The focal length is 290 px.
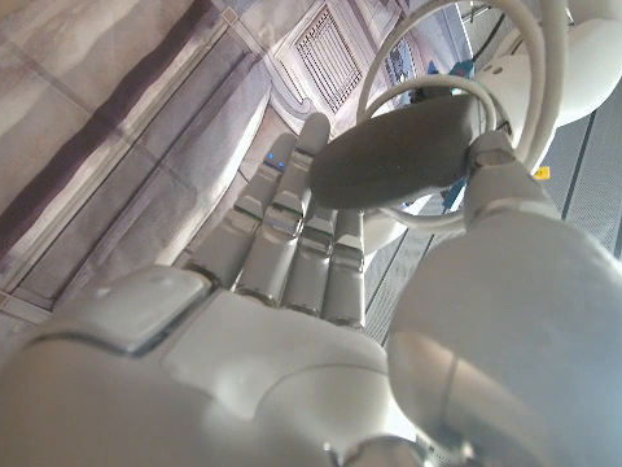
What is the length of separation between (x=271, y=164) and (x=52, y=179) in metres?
0.530

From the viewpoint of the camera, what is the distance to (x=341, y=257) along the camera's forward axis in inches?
4.94

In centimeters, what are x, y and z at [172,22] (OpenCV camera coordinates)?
(-25.7, -36.3, 56.0)

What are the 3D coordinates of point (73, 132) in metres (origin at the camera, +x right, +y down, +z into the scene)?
(-0.390, -0.152, 0.492)

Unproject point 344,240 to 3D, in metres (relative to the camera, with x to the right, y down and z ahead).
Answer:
(0.015, 0.003, 0.130)

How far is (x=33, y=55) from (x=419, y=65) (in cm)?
97.9

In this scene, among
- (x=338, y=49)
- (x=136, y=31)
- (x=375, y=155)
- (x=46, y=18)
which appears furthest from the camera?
(x=338, y=49)

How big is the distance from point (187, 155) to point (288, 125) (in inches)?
10.04

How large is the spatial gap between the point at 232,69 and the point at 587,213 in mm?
1559

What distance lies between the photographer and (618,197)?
1.211m

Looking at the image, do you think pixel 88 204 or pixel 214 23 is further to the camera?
pixel 214 23

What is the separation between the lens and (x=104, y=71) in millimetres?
510

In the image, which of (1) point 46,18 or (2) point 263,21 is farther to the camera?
(2) point 263,21

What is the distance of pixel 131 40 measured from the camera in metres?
0.529

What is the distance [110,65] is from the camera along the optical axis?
51.5cm

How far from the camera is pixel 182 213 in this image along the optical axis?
0.573m

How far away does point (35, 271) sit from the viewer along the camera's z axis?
0.473 m

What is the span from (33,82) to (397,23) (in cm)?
89.4

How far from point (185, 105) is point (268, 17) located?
26.7 centimetres

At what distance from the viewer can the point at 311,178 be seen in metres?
0.123

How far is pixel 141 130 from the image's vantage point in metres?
0.538

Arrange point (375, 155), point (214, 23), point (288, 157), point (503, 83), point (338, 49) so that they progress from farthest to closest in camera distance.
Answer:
1. point (338, 49)
2. point (214, 23)
3. point (503, 83)
4. point (288, 157)
5. point (375, 155)

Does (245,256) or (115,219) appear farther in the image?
(115,219)
